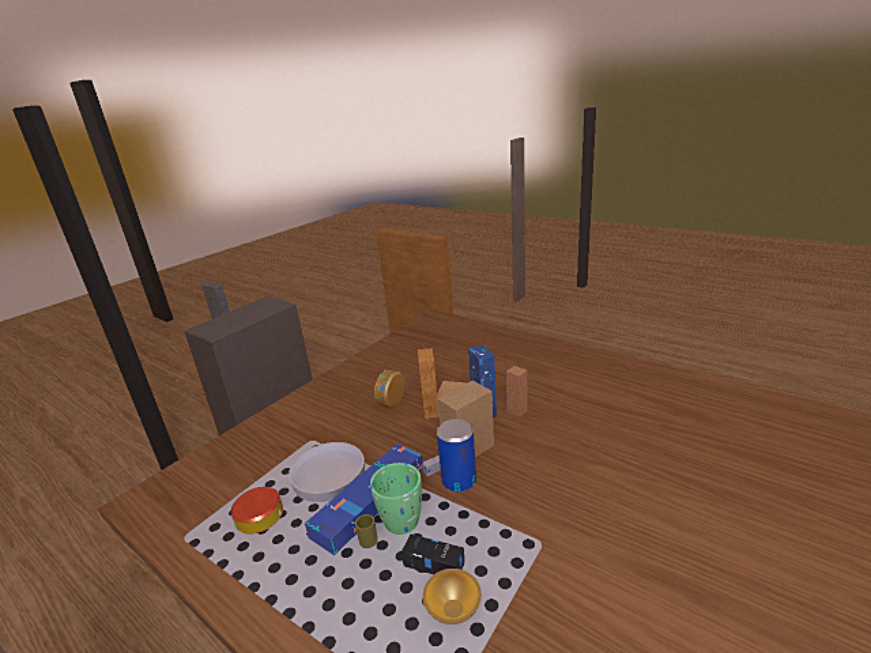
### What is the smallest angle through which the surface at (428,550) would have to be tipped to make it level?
about 1 deg

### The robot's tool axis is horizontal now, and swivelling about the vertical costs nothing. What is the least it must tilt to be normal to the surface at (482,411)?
about 0 deg

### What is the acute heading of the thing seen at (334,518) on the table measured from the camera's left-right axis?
about 53 deg

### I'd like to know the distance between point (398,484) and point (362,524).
about 88 millimetres

